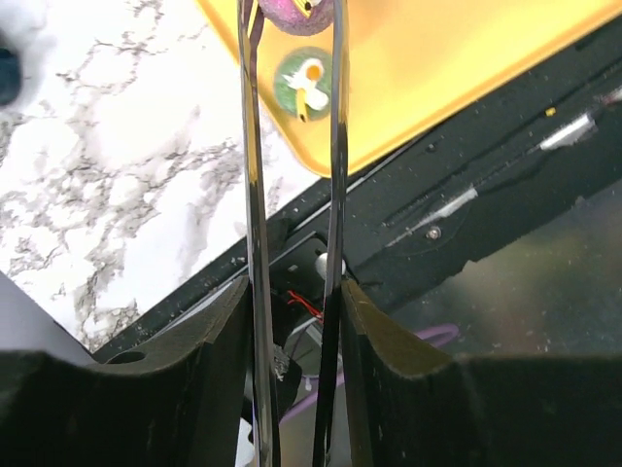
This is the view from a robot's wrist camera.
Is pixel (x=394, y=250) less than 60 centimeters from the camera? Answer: yes
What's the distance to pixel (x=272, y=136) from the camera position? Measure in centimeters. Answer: 33.5
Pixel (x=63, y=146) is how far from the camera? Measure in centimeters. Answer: 37.0
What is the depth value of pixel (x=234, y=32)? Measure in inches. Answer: 11.9
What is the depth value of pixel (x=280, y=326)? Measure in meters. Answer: 0.367
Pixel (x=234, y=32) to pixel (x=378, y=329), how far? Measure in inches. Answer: 11.5
